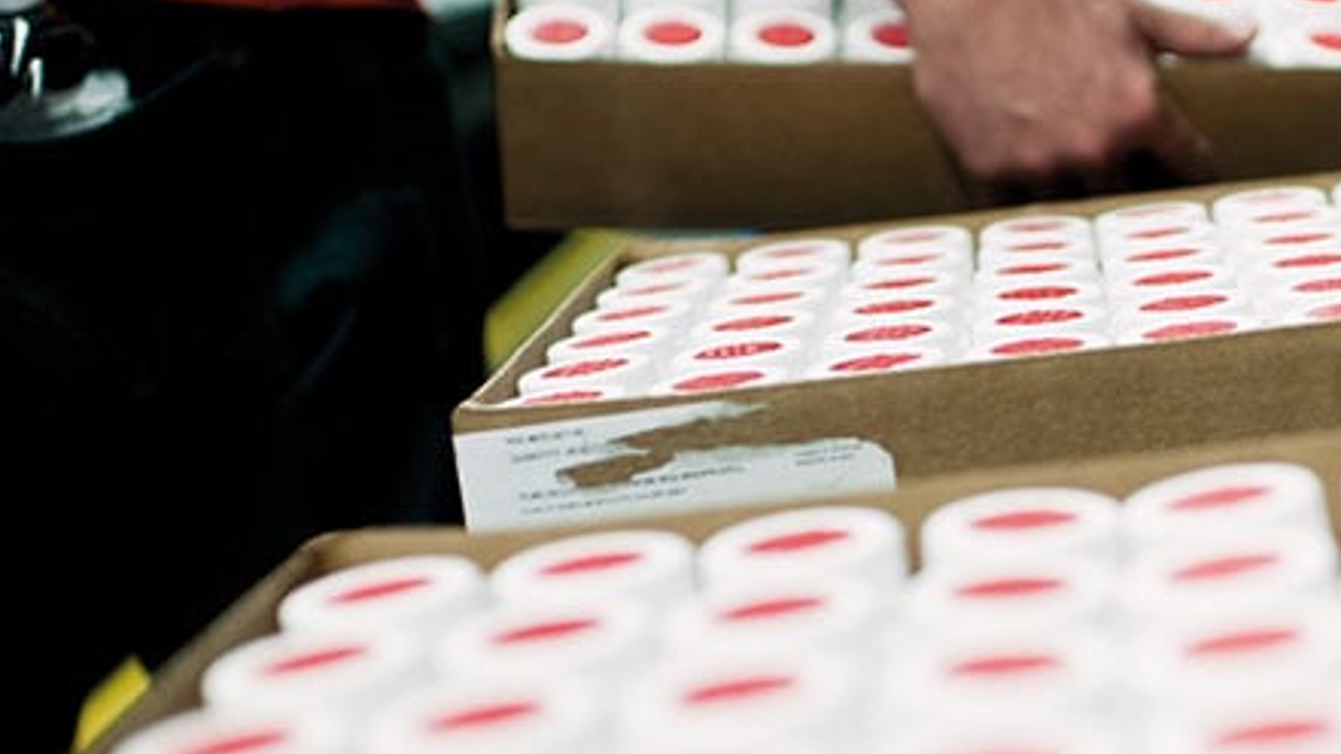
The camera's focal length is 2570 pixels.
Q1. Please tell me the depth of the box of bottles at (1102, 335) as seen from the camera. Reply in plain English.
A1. The camera's distance to the box of bottles at (1102, 335) comes out to 27.3 in.

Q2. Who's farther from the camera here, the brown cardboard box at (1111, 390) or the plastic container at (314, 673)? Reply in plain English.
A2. Of the pair the brown cardboard box at (1111, 390) and the plastic container at (314, 673), the one farther out is the brown cardboard box.

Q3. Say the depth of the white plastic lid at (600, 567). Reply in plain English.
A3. From the lens, the white plastic lid at (600, 567) is about 22.4 in away.

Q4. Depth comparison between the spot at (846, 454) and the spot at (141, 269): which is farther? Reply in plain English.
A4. Between the spot at (846, 454) and the spot at (141, 269), the one lying at greater depth is the spot at (141, 269).

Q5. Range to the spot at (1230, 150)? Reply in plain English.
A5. The spot at (1230, 150) sits 36.7 in from the camera.

